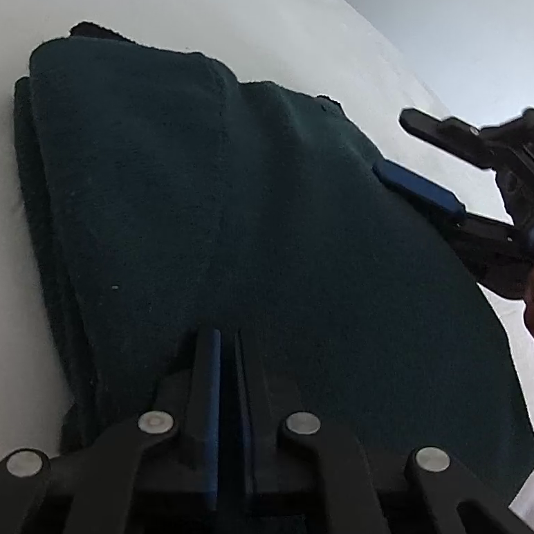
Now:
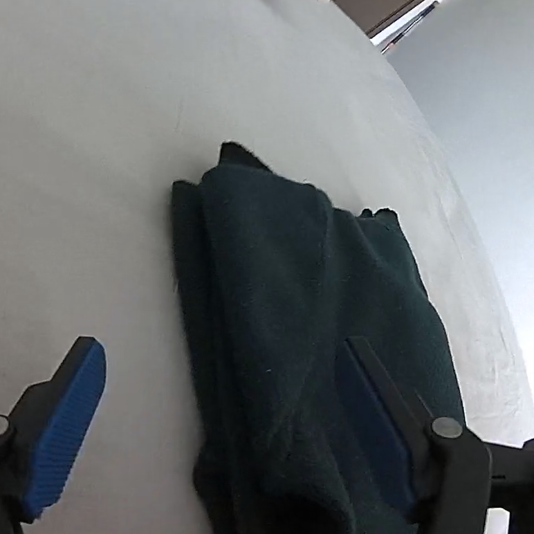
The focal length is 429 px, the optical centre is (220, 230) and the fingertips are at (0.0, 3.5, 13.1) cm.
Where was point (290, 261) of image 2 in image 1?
[164, 133]
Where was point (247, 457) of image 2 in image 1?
[93, 416]
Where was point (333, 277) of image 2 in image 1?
[242, 152]
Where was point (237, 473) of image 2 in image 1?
[85, 439]
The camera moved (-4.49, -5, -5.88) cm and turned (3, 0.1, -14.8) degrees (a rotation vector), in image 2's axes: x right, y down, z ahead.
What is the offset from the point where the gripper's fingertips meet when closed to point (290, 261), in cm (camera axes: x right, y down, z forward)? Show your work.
Same point in image 1: (164, 133)
Lens distortion: small
Without the rotation = (164, 133) rotated by (-3, -0.1, 14.8) degrees = (187, 145)
Parallax in y = 145 - 261 = -116 px
Pixels from centre = 145 - 230 = -85 px
Depth = (focal length * move down - pixels from centre * move ahead) / parallax = (429 * (-5) - (-85) * (-5.88)) / (-116) = (-2145 - 499.8) / (-116) = -2644.8 / (-116) = 22.8 cm
Right of the camera = (x - centre x) * depth / focal length = (290 - 220) * 22.8 / 429 = 3.7 cm
Down from the camera = (y - centre y) * depth / focal length = (261 - 230) * 22.8 / 429 = 1.6 cm
From the fingertips = (right, down, depth) - fingertips = (3.7, 1.6, 22.8) - (0.0, 3.5, 13.1) = (3.7, -1.9, 9.7) cm
Between the fingers? no
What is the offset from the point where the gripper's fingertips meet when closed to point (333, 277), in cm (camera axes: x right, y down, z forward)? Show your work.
Same point in image 1: (242, 152)
Lens distortion: small
Without the rotation = (242, 152) rotated by (-3, -0.1, 14.8) degrees = (257, 183)
Parallax in y = 183 - 277 = -94 px
Pixels from centre = 183 - 230 = -47 px
Depth = (focal length * move down - pixels from centre * move ahead) / parallax = (429 * (-5) - (-47) * (-5.88)) / (-94) = (-2145 - 276.36) / (-94) = -2421.36 / (-94) = 25.8 cm
Right of the camera: about 6.9 cm
Down from the camera: about 2.9 cm
From the fingertips = (right, down, depth) - fingertips = (6.9, 2.9, 25.8) - (0.0, 3.5, 13.1) = (6.9, -0.6, 12.7) cm
Between the fingers? no
